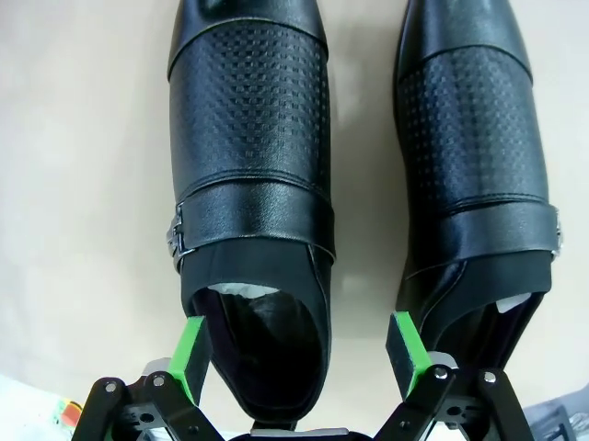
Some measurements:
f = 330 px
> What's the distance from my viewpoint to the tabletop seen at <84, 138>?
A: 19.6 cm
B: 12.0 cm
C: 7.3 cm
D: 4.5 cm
A
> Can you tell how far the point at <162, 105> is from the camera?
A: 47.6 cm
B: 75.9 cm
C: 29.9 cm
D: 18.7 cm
D
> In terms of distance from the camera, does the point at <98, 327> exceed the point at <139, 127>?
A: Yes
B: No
A
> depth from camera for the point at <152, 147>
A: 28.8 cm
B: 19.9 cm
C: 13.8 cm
B
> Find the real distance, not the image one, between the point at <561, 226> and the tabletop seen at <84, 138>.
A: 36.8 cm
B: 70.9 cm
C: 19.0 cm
A
